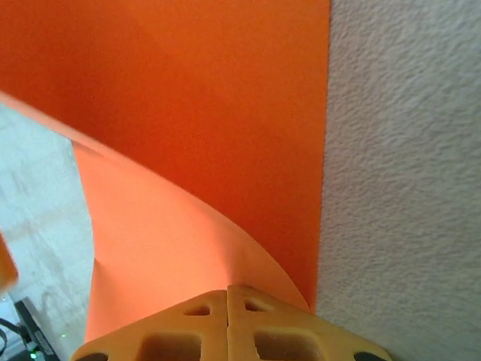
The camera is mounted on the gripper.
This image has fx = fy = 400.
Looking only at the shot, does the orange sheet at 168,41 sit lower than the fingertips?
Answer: No.
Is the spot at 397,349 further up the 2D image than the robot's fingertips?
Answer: No.
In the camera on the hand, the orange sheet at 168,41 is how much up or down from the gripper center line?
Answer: Nudge it 6.0 centimetres up.
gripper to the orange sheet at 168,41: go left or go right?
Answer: Left.
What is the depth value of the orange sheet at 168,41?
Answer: The depth is 7.1 centimetres.
